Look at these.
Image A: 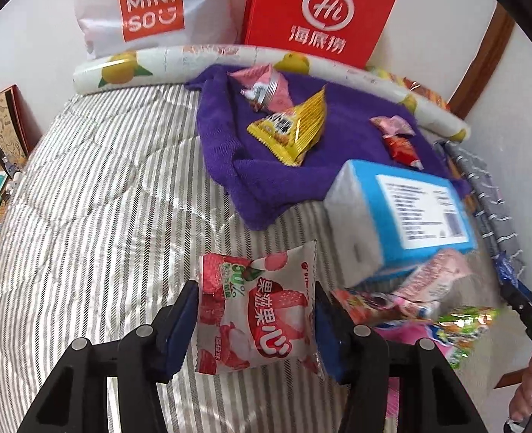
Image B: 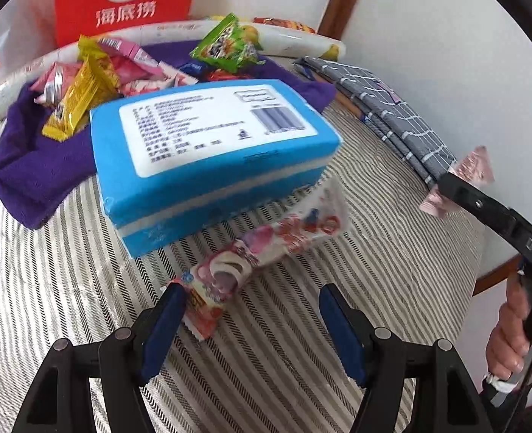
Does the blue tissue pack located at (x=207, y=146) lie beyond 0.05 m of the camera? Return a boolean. true
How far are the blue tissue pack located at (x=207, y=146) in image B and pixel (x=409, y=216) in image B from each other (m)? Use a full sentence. The straight-line distance between the blue tissue pack located at (x=207, y=146) in image B and pixel (x=409, y=216) in image B is 0.227 m.
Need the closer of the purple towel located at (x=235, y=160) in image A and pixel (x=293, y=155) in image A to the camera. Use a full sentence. Of the purple towel located at (x=235, y=160) in image A and pixel (x=293, y=155) in image A, the one in front from the camera's view is the purple towel located at (x=235, y=160) in image A.
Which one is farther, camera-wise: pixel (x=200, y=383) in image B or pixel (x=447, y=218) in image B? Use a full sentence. Seen from the camera, of pixel (x=200, y=383) in image B and pixel (x=447, y=218) in image B the further one is pixel (x=447, y=218) in image B.
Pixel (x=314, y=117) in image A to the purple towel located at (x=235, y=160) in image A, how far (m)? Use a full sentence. The segment joining pixel (x=314, y=117) in image A and the purple towel located at (x=235, y=160) in image A has a length of 0.102 m.
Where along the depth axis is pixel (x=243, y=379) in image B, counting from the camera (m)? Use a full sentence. From the lens, pixel (x=243, y=379) in image B is about 0.106 m away.
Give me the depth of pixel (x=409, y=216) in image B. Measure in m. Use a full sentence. Pixel (x=409, y=216) in image B lies at roughly 0.228 m from the camera.
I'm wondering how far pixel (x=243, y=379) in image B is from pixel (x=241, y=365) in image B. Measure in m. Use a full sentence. The vector from pixel (x=241, y=365) in image B to pixel (x=243, y=379) in image B has a length of 0.009 m.
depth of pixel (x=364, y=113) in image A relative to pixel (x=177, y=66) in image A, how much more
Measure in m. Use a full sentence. The additional distance from the camera to pixel (x=364, y=113) in image A, beyond pixel (x=177, y=66) in image A, is 0.086 m.
